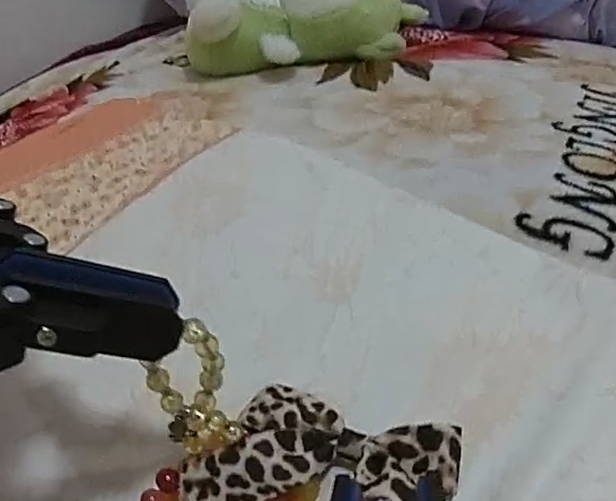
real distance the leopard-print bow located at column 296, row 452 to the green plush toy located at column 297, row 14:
43.3 cm
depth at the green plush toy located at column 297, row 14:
50.7 cm
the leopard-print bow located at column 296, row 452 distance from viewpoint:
19.2 cm
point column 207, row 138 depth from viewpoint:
40.4 cm
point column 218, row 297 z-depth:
28.2 cm
